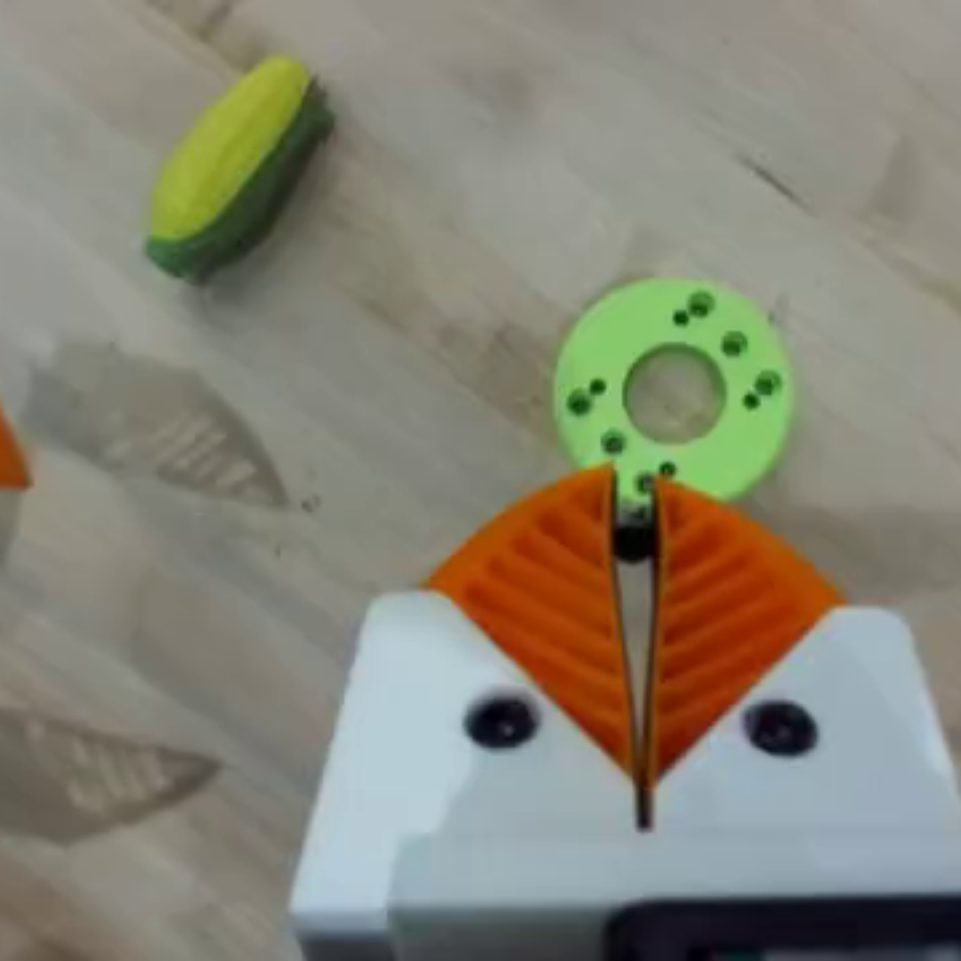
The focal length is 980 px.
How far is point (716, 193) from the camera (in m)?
0.379
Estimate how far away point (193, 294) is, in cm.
37.3
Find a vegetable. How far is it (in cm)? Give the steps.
Position in the image: (236, 166)
Edges: (161, 263), (312, 80)
Apparent span = sqrt((312 - 161)^2 + (263 - 80)^2) = 237 px
Physical span ≈ 8.7 cm
Depth = focal length * physical span / apparent span = 980 * 8.7 / 237 = 36.0 cm
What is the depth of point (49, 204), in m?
0.373
